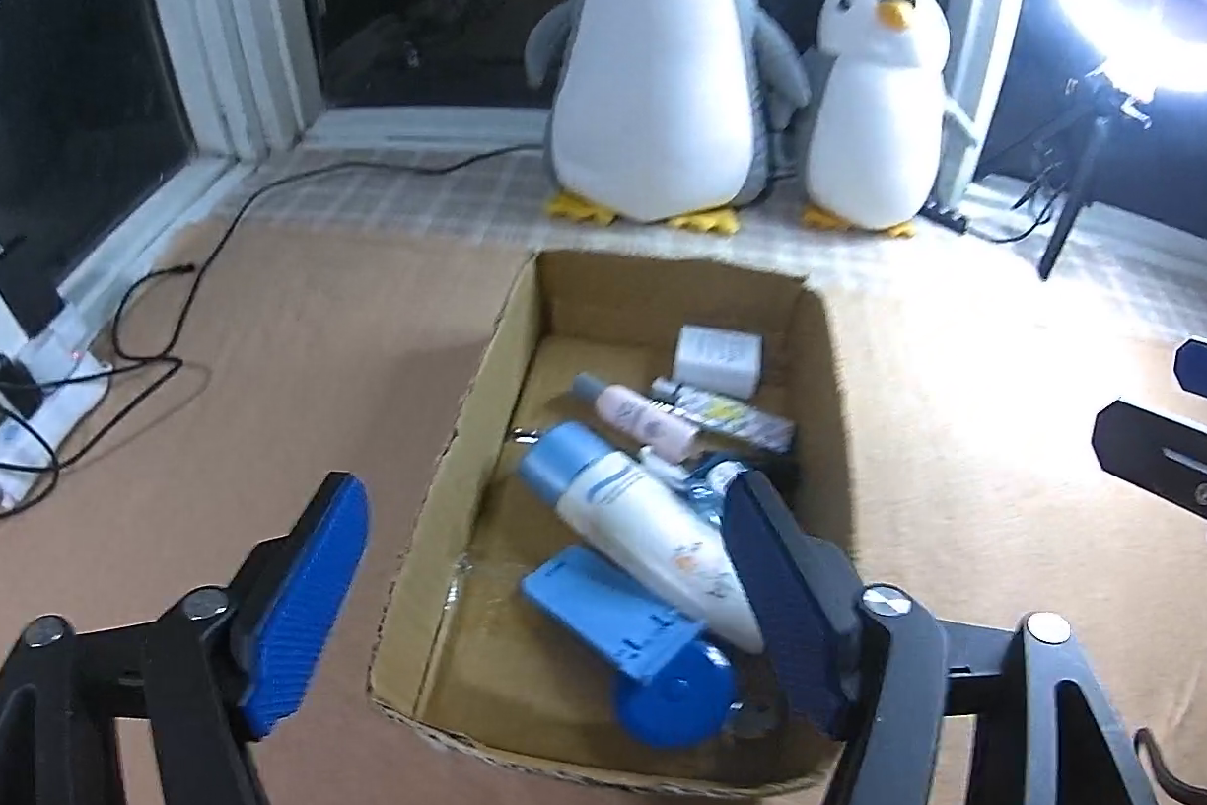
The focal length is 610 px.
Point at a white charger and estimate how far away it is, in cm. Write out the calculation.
Location: (718, 361)
Edges: (676, 354), (760, 368)
Span in the image = sqrt((760 - 676)**2 + (368 - 354)**2) = 85 px
Actual span ~ 4.8 cm
Depth = focal length * actual span / span in the image = 610 * 4.8 / 85 = 34.4 cm
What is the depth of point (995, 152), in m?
0.460
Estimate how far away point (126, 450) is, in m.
0.318
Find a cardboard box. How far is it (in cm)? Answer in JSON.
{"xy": [471, 664], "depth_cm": 23.1}
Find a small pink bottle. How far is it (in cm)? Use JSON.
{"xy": [653, 423], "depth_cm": 30.0}
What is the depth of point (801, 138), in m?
0.457
